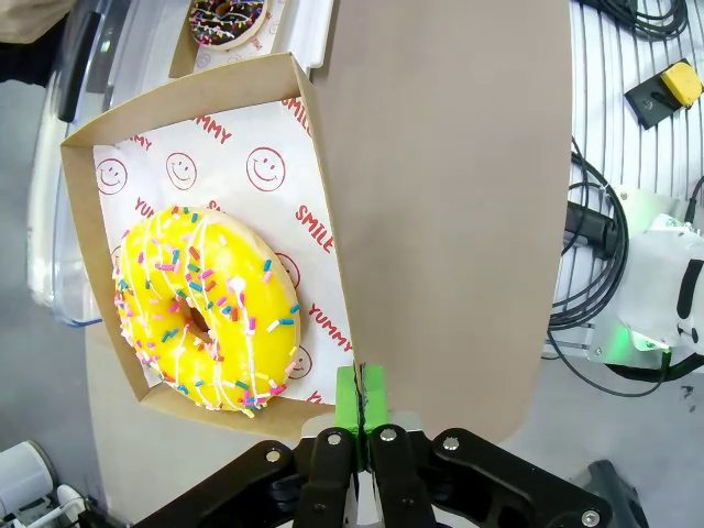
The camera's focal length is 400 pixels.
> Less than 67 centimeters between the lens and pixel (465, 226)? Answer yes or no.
yes
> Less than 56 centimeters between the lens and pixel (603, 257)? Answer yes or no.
yes
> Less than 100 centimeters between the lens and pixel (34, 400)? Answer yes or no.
no
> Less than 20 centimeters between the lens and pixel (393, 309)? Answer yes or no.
no
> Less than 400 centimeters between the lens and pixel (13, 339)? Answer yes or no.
yes
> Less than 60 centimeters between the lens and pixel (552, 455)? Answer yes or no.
no
